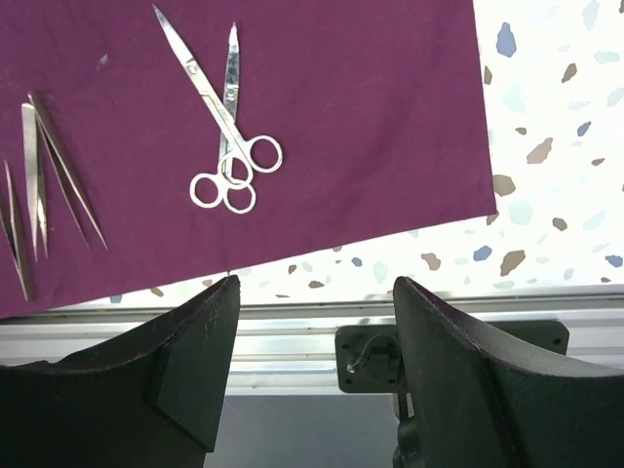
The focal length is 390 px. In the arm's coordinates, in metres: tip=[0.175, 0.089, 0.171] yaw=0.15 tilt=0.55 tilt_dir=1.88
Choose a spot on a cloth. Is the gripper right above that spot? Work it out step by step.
Cloth: at (365, 87)
Going straight down, the gripper lands at: (338, 195)
Gap right in the image ≈ 0.018 m
Gap up in the image ≈ 0.078 m
Image right, in the arm's axes = (cos(yaw), sin(yaw)) = (cos(0.15), sin(0.15)) = (0.989, 0.149)
Image up, in the arm's axes = (-sin(yaw), cos(yaw)) = (-0.149, 0.989)
Move = gap right × image right + gap up × image up = 0.018 × (0.989, 0.149) + 0.078 × (-0.149, 0.989) = (0.006, 0.080) m
Goal = tip + move = (0.175, 0.089) + (0.006, 0.080) = (0.181, 0.169) m
Distance to move = √(0.006² + 0.080²) = 0.080 m
Lined up (within 0.02 m)? 0.080 ≥ 0.02, so no
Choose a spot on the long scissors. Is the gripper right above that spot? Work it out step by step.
Long scissors: at (241, 146)
Going straight down, the gripper lands at: (338, 195)
Gap right in the image ≈ -0.074 m
Gap up in the image ≈ 0.037 m
Image right, in the arm's axes = (cos(yaw), sin(yaw)) = (cos(0.15), sin(0.15)) = (0.989, 0.149)
Image up, in the arm's axes = (-sin(yaw), cos(yaw)) = (-0.149, 0.989)
Move = gap right × image right + gap up × image up = -0.074 × (0.989, 0.149) + 0.037 × (-0.149, 0.989) = (-0.079, 0.026) m
Goal = tip + move = (0.175, 0.089) + (-0.079, 0.026) = (0.096, 0.115) m
Distance to move = √((-0.079)² + 0.026²) = 0.083 m
Lined up (within 0.02 m)? 0.083 ≥ 0.02, so no
